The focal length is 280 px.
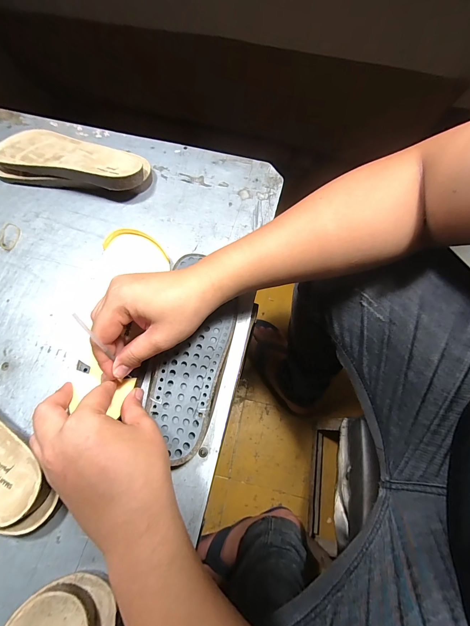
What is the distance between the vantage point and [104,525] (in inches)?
7.95

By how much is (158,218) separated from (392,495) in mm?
511

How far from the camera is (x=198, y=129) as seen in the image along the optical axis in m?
1.117

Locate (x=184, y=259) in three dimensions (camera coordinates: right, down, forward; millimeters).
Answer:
(-73, -76, 394)

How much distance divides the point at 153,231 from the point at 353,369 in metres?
0.365

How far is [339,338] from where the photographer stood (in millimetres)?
405

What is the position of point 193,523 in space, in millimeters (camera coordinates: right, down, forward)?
(-44, 223, 288)

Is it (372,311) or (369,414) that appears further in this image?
(369,414)

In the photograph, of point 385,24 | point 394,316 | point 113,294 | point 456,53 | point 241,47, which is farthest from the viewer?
point 241,47

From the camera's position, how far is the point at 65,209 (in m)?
0.443

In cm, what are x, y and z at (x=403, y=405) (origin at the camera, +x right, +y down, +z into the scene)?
(21.7, 12.0, 36.4)

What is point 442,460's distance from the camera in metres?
0.335

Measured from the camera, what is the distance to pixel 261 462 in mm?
719

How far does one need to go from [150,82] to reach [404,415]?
124.3 cm

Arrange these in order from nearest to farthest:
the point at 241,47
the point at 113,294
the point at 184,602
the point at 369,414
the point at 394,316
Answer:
the point at 184,602 < the point at 113,294 < the point at 394,316 < the point at 369,414 < the point at 241,47

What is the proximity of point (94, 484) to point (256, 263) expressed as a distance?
9.47 inches

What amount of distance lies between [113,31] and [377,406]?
1.249 m

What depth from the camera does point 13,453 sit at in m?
0.276

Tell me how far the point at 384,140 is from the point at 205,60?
675 mm

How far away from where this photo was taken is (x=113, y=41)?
2.902 feet

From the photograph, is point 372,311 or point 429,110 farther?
point 429,110

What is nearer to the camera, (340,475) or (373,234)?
(373,234)

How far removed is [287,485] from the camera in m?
0.700
